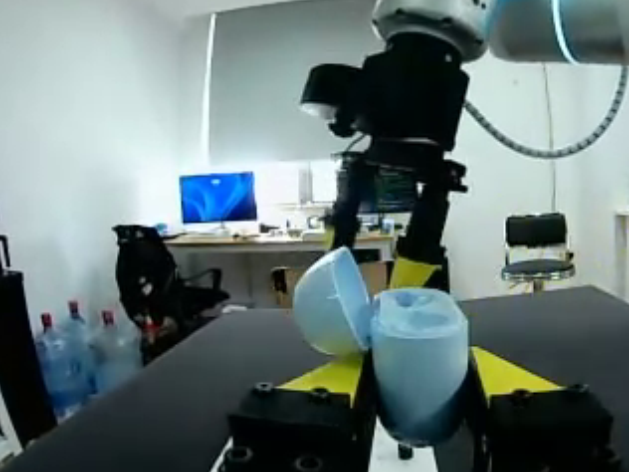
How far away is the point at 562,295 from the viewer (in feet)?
2.039

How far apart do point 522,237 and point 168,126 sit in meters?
2.578

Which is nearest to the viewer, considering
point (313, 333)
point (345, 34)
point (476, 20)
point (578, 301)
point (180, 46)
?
point (313, 333)

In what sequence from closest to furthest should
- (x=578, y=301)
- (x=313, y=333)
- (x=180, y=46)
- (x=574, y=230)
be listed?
1. (x=313, y=333)
2. (x=578, y=301)
3. (x=574, y=230)
4. (x=180, y=46)

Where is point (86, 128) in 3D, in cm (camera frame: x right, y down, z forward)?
(-142.2, -58.6, 222.5)

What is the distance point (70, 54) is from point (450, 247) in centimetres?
264.4

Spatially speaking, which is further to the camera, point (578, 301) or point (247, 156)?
point (247, 156)

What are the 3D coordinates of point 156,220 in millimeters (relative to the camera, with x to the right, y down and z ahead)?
(-1159, -90, 2900)

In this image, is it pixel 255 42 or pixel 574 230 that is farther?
pixel 255 42

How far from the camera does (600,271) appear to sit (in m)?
2.297

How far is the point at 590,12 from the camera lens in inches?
9.50

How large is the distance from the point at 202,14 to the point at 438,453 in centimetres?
337.8

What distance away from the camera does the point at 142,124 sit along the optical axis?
2735 millimetres

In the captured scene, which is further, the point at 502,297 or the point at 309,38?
the point at 309,38

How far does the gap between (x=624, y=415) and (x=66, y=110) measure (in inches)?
103.03

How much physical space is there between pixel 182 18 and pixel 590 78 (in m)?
3.103

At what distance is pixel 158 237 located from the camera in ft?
6.795

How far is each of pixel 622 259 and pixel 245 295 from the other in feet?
8.337

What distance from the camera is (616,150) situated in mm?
2202

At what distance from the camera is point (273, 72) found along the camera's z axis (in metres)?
2.790

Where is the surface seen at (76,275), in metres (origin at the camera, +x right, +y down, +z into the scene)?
(-1.398, 0.256, 2.149)

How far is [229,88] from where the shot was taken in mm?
2889

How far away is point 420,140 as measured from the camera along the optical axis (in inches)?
10.76
